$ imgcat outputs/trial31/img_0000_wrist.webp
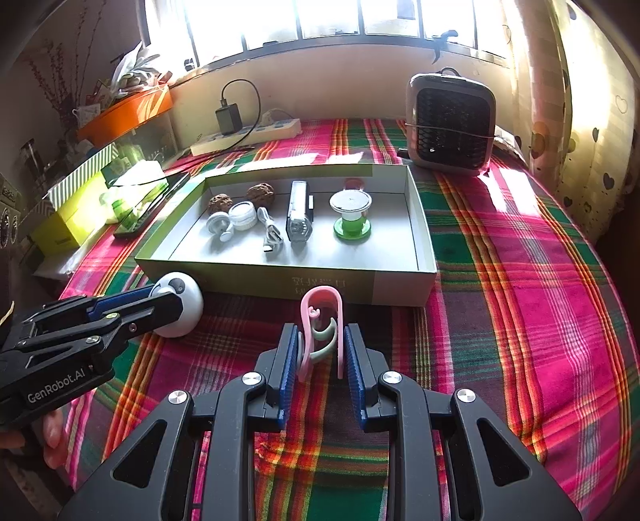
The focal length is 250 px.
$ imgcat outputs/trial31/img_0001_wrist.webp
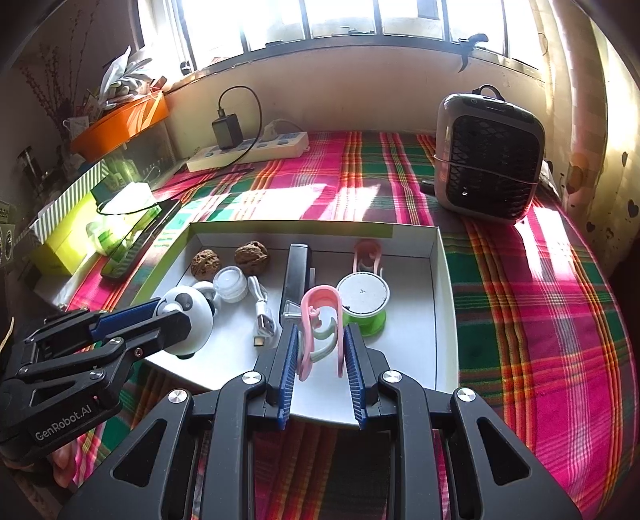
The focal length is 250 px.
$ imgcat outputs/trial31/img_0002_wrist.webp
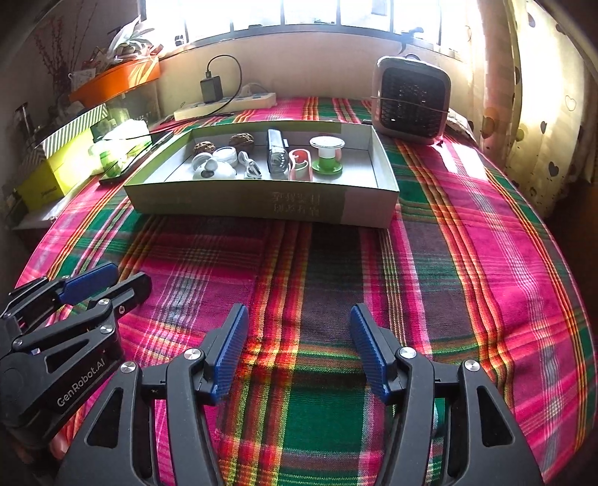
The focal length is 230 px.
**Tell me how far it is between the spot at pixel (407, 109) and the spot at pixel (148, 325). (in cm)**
38.1

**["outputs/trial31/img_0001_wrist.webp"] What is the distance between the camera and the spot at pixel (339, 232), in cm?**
20.2

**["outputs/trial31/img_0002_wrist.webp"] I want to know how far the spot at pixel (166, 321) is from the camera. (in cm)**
12.4

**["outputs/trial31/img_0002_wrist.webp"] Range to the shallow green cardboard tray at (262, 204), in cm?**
16.7

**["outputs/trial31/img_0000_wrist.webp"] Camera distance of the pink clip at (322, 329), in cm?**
12.4

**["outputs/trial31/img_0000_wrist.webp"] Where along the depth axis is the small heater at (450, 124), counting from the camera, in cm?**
22.8

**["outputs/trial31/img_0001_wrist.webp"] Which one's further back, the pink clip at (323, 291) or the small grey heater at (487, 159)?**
small grey heater

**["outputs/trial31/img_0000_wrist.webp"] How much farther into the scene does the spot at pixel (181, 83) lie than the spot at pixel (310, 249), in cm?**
24.1

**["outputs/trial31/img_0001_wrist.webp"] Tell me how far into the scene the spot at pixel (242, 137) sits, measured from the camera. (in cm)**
43.6

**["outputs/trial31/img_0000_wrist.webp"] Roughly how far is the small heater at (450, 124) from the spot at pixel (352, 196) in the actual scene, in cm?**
17.5

